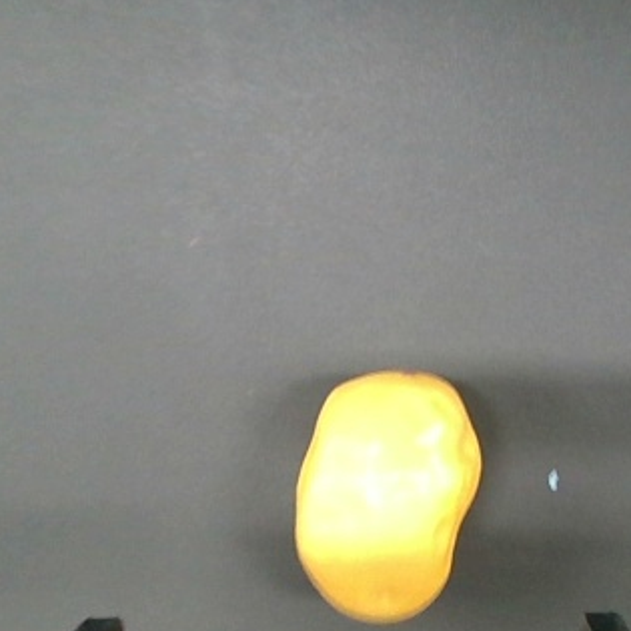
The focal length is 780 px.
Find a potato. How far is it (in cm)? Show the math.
Location: (387, 495)
Opposite edges: (344, 614), (424, 372)
Size in the image = √((424 − 344)² + (614 − 372)²) = 255 px
True size ≈ 9.2 cm
Distance from the camera = focal length × true size ÷ size in the image = 780 × 9.2 ÷ 255 = 28.1 cm
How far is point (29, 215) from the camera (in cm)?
29.6
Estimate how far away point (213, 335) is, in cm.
30.3
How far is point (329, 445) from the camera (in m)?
0.269
